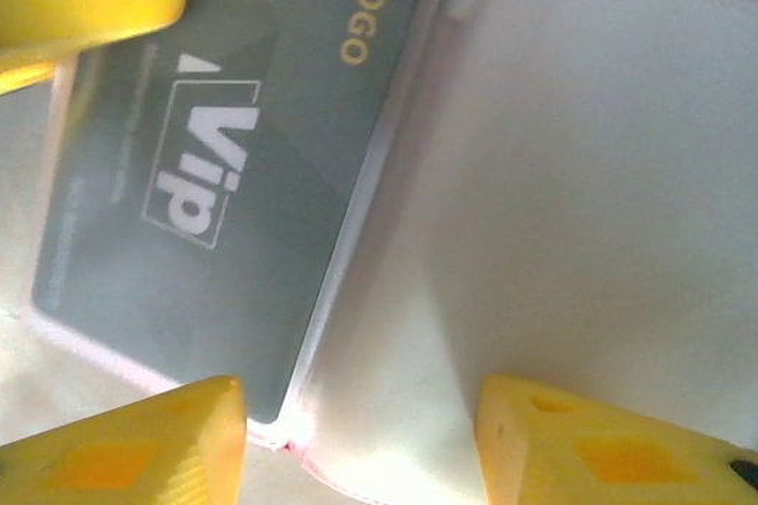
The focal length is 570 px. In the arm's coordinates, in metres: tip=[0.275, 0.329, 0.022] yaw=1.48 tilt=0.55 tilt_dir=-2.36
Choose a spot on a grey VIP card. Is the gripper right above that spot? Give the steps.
Grey VIP card: at (220, 127)
Where the gripper would land: (370, 400)
Error right in the image ≈ -0.025 m
Error up in the image ≈ 0.045 m
Image right, in the arm's axes = (cos(yaw), sin(yaw)) = (cos(1.48), sin(1.48)) = (0.091, 0.996)
Image up, in the arm's axes = (-sin(yaw), cos(yaw)) = (-0.996, 0.091)
Move = error right * image right + error up * image up = -0.025 * (0.091, 0.996) + 0.045 * (-0.996, 0.091) = (-0.047, -0.021) m
Target = tip + move = (0.275, 0.329) + (-0.047, -0.021) = (0.228, 0.308) m
Distance to move = sqrt((-0.047)^2 + (-0.021)^2) = 0.051 m
Lined up (within 0.02 m)? 0.051 >= 0.02, so no
